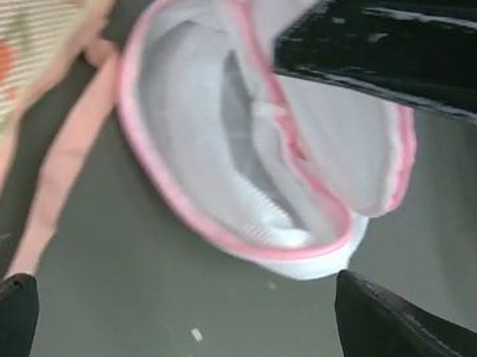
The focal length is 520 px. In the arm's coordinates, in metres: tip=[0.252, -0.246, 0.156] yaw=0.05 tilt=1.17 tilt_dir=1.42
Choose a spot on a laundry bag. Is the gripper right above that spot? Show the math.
Laundry bag: pixel (274, 165)
Spot straight below the gripper: (72, 314)
Error right in the image ≈ 0.100 m
Error up in the image ≈ 0.084 m
Image right, in the arm's axes = (cos(yaw), sin(yaw)) = (cos(0.05), sin(0.05)) = (0.999, 0.050)
Image up, in the arm's axes = (-sin(yaw), cos(yaw)) = (-0.050, 0.999)
Move = error right × image right + error up × image up = 0.100 × (0.999, 0.050) + 0.084 × (-0.050, 0.999) = (0.096, 0.089) m
Goal = tip + move = (0.252, -0.246) + (0.096, 0.089) = (0.348, -0.157) m
Distance to move = √(0.096² + 0.089²) = 0.131 m
Lined up (within 0.02 m)? 0.131 ≥ 0.02, so no
